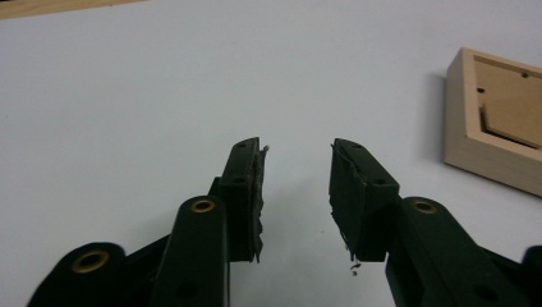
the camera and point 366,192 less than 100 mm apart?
Yep.
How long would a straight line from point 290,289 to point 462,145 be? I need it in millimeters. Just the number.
136
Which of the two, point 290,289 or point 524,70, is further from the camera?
point 524,70
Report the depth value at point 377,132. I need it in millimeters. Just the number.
203
